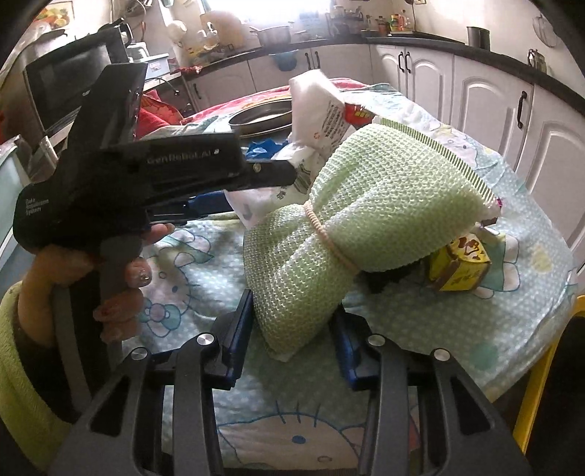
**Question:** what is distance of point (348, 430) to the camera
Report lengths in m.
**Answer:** The depth is 0.08 meters.

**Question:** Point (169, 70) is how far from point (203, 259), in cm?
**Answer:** I get 159 centimeters.

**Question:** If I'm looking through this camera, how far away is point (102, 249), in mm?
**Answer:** Maybe 83 millimeters.

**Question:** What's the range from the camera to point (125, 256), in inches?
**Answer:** The depth is 4 inches.

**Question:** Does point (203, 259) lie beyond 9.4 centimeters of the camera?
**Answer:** Yep.

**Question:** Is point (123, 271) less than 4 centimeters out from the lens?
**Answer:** Nope.

